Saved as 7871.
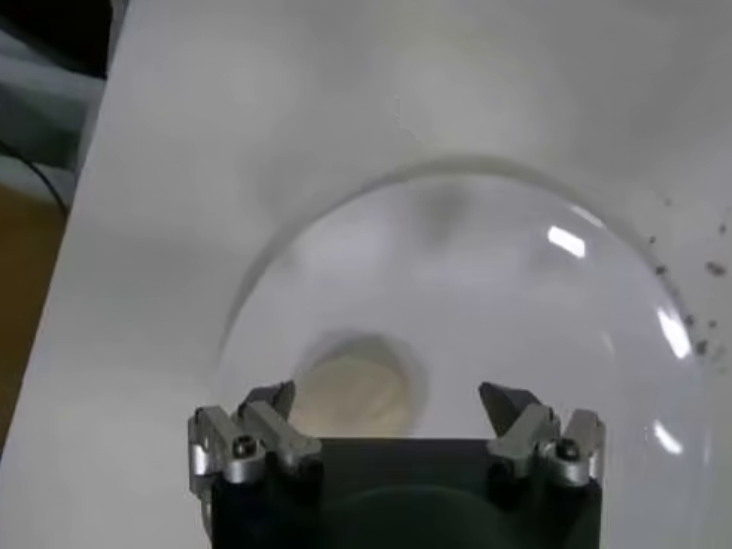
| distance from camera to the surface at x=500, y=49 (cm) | 35.2 |
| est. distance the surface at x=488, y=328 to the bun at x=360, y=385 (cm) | 9.4 |
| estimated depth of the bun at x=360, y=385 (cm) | 31.7 |
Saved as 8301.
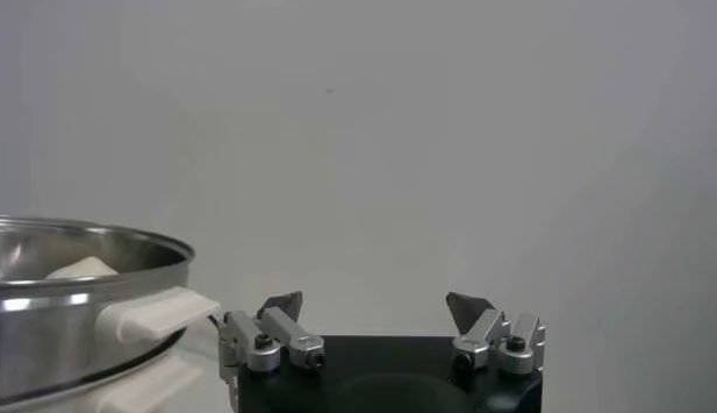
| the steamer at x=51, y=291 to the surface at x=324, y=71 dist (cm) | 48.2 |
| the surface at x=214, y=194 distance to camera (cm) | 64.4 |
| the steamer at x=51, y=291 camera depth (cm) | 22.7 |
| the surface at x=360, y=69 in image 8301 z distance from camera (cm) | 59.4 |
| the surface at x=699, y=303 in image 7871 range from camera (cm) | 34.5 |
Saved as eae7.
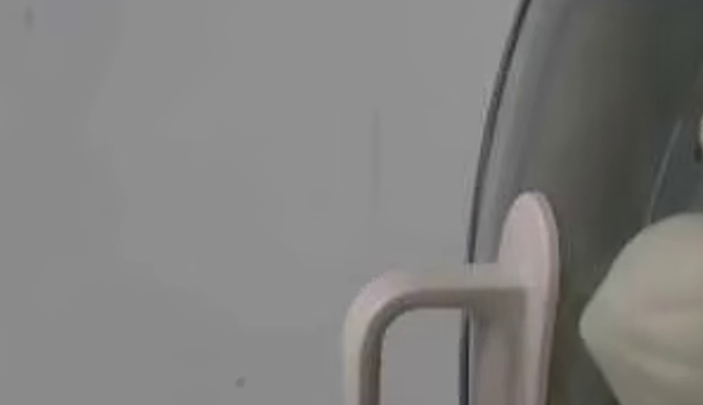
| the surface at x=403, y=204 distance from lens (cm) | 50.8 |
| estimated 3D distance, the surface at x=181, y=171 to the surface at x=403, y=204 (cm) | 14.4 |
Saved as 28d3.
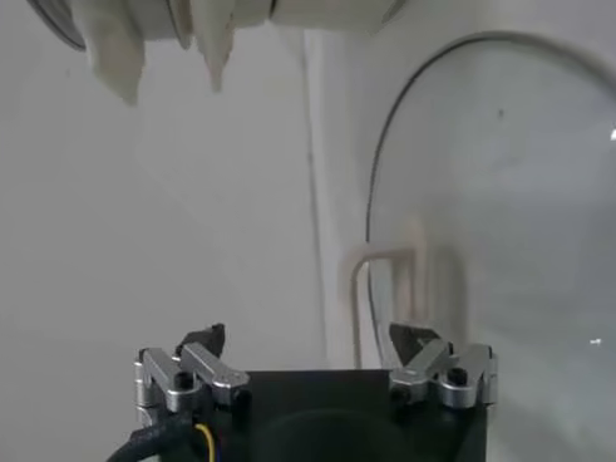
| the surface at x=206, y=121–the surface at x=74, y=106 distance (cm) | 17.3 |
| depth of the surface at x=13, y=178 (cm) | 52.1 |
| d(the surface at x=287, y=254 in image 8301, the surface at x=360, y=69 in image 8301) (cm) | 31.3 |
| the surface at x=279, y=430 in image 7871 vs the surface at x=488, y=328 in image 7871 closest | surface at x=279, y=430 in image 7871 |
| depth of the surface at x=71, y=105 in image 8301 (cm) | 71.6 |
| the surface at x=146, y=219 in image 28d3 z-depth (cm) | 56.3 |
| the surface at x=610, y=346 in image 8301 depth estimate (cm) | 49.8 |
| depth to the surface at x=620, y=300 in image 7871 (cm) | 32.5 |
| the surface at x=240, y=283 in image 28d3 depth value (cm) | 60.0 |
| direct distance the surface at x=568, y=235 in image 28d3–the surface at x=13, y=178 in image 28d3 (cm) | 61.2 |
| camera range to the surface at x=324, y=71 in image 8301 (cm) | 60.7 |
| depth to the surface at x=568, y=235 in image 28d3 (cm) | 16.8 |
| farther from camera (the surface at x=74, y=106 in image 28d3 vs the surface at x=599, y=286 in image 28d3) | surface at x=74, y=106 in image 28d3 |
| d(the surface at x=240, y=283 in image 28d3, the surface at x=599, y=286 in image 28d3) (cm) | 49.2 |
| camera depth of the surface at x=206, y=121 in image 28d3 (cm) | 56.8 |
